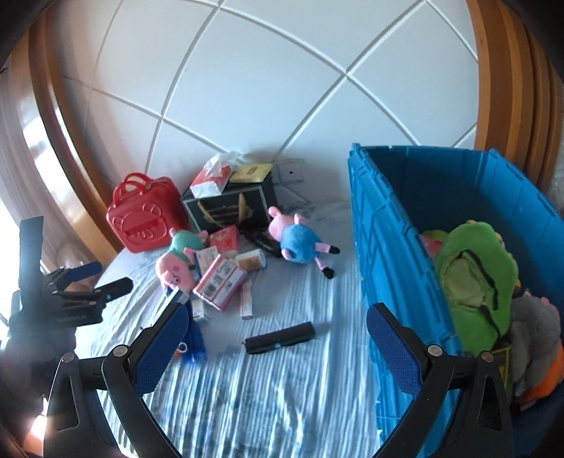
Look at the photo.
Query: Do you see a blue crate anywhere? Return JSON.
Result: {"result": true}
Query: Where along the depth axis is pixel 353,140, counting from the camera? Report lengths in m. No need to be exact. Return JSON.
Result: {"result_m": 0.59}
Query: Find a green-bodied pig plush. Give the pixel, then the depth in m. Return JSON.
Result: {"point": [178, 262], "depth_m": 0.56}
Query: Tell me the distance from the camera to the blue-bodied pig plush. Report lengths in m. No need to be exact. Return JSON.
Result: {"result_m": 0.53}
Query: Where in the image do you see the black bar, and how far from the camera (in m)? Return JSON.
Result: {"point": [280, 338], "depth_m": 0.42}
